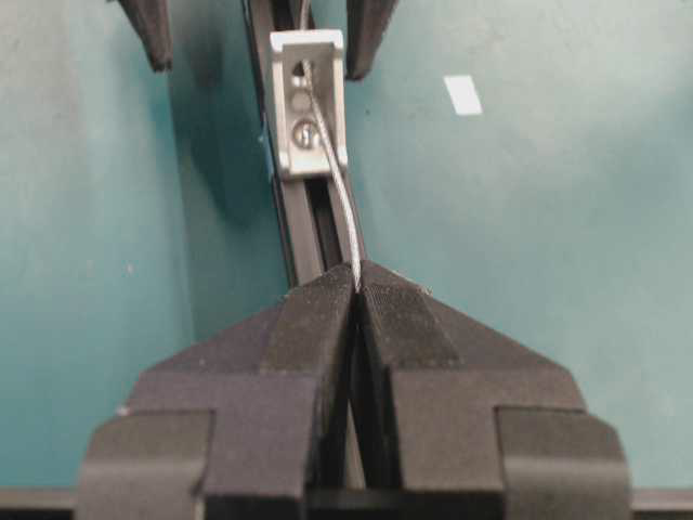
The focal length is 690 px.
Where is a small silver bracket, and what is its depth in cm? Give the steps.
Location: (301, 157)
Edges: (303, 31), (308, 177)
Apparent size = sqrt((308 - 303)**2 + (177 - 31)**2) = 146 px
Physical size ~ 3.7 cm
Depth = focal length * physical size / apparent size = 690 * 3.7 / 146 = 17.5 cm
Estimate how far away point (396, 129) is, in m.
0.244
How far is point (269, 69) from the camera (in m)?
0.180
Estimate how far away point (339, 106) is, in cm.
18.3
